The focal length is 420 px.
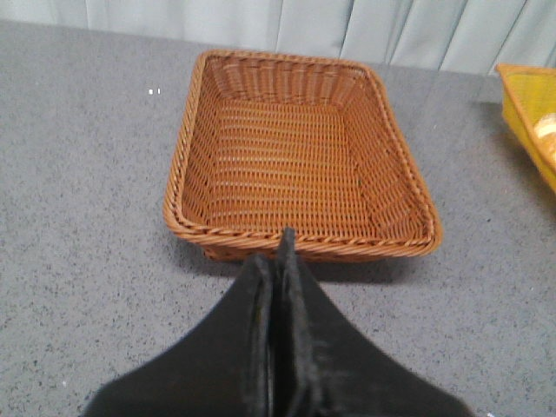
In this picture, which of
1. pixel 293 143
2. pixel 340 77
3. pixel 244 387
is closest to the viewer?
pixel 244 387

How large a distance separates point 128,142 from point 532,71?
0.579 metres

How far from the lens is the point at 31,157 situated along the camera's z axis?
472mm

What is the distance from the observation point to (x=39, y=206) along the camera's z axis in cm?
42.2

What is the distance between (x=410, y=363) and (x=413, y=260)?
0.368 ft

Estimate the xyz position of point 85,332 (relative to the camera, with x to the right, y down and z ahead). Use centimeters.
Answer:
(-15.1, 11.2, 33.5)

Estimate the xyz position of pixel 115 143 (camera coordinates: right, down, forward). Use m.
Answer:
(-0.193, -0.054, 0.508)

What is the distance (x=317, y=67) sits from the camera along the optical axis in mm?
588

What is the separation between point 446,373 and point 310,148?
28.7 centimetres

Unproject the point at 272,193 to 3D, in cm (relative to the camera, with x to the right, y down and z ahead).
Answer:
(-0.7, 0.4, 45.8)

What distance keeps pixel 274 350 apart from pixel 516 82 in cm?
67.3

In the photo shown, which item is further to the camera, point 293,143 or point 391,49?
point 391,49

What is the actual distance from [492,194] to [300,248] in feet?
1.027

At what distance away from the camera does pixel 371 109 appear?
0.539 m

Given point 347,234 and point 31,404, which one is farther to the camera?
point 347,234

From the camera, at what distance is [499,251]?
0.459 m

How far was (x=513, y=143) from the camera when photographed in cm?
62.4

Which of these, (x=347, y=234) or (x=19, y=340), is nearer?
(x=19, y=340)

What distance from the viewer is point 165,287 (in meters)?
0.373

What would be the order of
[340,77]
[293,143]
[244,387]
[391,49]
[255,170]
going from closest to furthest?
[244,387] < [255,170] < [293,143] < [340,77] < [391,49]

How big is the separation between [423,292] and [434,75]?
0.494m

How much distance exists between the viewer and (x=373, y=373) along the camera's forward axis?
2.43 inches

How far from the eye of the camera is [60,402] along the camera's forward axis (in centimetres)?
29.6
